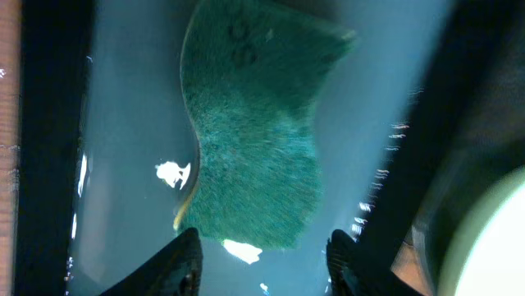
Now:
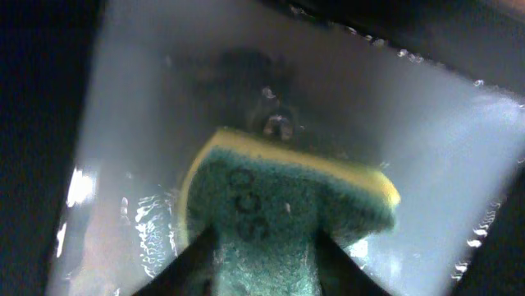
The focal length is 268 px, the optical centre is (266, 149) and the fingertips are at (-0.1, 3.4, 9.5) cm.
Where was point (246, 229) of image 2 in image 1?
[238, 56]
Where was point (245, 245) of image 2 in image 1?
[238, 72]
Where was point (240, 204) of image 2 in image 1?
[233, 32]
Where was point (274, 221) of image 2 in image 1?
[260, 47]
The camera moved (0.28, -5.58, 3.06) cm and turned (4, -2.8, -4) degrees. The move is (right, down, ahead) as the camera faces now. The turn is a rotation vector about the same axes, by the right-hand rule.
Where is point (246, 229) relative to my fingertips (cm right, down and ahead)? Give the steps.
Match in image 1: (238, 56)
Lens distortion: small
With the camera's turn undone = (238, 56) rotated by (-4, 2.8, 4) degrees = (257, 76)
Parallax in y = 76 - 229 = -153 px
Pixels from centre = 76 - 149 = -73 px
Depth = (focal length * move down - pixels from centre * move ahead) / parallax = (268 * (-5.58) - (-73) * 3.06) / (-153) = (-1495.44 - (-223.38)) / (-153) = -1272.06 / (-153) = 8.3 cm
Right of the camera = (x - centre x) * depth / focal length = (246 - 266) * 8.3 / 268 = -0.6 cm
Down from the camera = (y - centre y) * depth / focal length = (229 - 149) * 8.3 / 268 = 2.5 cm
From the fingertips = (right, down, depth) - fingertips = (-0.6, 2.5, 8.3) - (-0.1, 3.4, 9.5) = (-0.5, -0.9, -1.2) cm
Between the fingers? maybe
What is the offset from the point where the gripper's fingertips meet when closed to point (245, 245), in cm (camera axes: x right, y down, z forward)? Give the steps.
Match in image 1: (238, 72)
Lens distortion: small
With the camera's turn undone = (238, 72) rotated by (-4, 2.8, 4) degrees = (256, 91)
Parallax in y = 91 - 245 = -154 px
Pixels from centre = 91 - 149 = -58 px
Depth = (focal length * move down - pixels from centre * move ahead) / parallax = (268 * (-5.58) - (-58) * 3.06) / (-154) = (-1495.44 - (-177.48)) / (-154) = -1317.96 / (-154) = 8.6 cm
Right of the camera = (x - centre x) * depth / focal length = (245 - 266) * 8.6 / 268 = -0.7 cm
Down from the camera = (y - centre y) * depth / focal length = (245 - 149) * 8.6 / 268 = 3.1 cm
From the fingertips = (right, down, depth) - fingertips = (-0.7, 3.1, 8.6) - (-0.1, 3.4, 9.5) = (-0.6, -0.3, -0.9) cm
Between the fingers? yes
